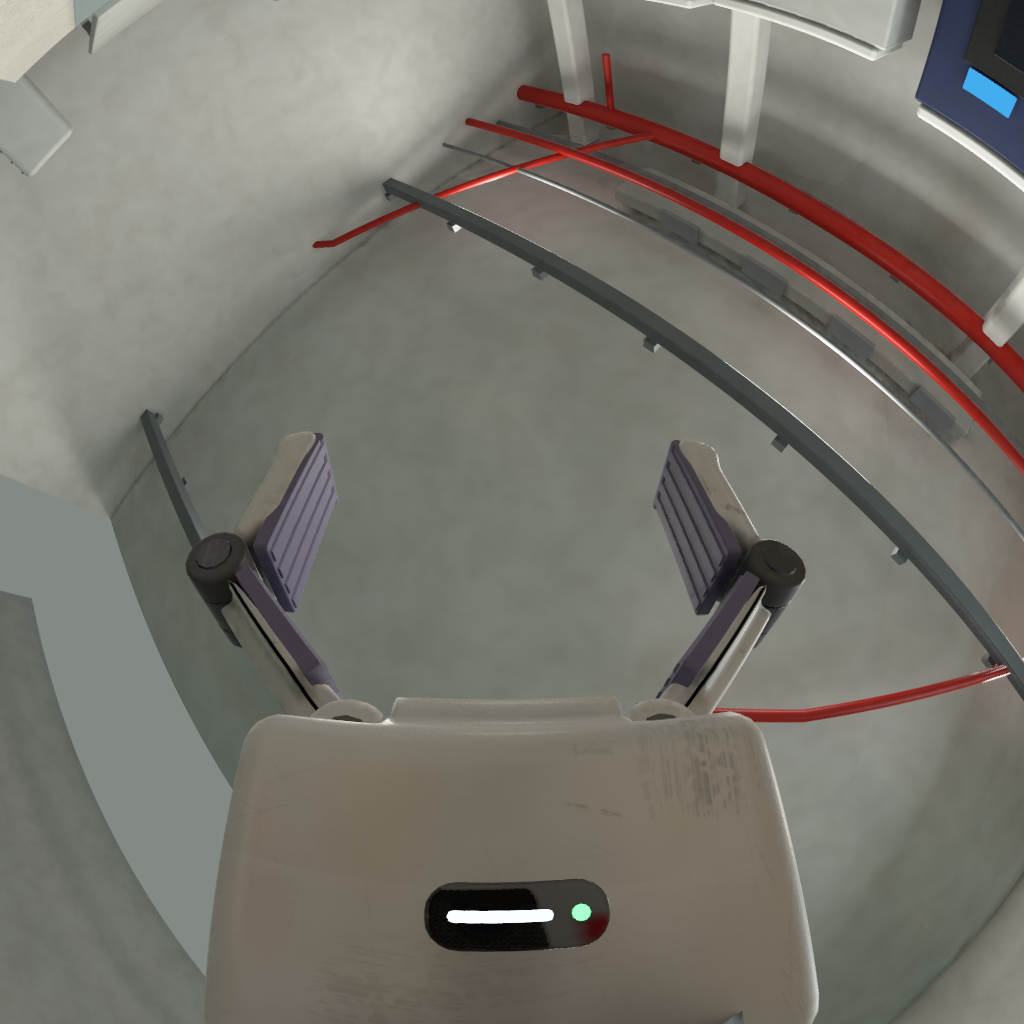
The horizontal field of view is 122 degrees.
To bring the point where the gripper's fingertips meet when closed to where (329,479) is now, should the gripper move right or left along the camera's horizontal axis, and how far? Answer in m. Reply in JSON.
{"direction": "left", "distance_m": 0.048}

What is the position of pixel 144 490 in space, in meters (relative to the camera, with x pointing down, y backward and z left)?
(-0.294, -5.255, 5.030)

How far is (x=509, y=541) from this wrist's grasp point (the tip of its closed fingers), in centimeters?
394.1

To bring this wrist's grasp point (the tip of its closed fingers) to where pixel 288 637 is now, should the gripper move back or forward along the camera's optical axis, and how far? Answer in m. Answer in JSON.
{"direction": "back", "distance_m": 0.059}

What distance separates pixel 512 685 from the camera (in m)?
3.717

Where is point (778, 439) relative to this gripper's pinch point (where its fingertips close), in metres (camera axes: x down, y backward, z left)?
(-0.567, -3.285, -2.136)

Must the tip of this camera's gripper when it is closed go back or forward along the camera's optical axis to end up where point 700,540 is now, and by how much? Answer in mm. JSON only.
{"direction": "back", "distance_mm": 25}

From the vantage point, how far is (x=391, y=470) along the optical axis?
14.743ft

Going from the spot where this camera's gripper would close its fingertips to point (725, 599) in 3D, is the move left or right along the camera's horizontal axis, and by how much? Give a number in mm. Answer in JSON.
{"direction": "right", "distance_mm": 47}

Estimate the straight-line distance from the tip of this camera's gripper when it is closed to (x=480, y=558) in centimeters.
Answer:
396.9

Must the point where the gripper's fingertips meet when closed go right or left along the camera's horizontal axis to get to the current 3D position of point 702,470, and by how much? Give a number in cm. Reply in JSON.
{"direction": "right", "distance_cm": 5.4}

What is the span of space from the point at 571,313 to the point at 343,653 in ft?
13.090

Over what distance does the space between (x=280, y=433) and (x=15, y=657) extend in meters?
6.521

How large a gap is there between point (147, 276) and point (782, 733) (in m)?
7.608

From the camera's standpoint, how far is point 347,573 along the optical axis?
4279 mm

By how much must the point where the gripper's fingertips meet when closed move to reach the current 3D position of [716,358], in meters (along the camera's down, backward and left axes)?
(-1.234, -3.402, -1.665)

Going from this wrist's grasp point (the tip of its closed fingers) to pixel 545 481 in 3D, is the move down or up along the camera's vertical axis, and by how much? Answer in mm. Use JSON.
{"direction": "up", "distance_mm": 251}

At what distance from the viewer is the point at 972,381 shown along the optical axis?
3.521 meters

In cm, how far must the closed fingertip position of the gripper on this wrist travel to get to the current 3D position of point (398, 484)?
443.5

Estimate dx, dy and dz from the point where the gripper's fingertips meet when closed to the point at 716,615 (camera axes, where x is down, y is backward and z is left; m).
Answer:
(0.033, 0.050, -0.043)
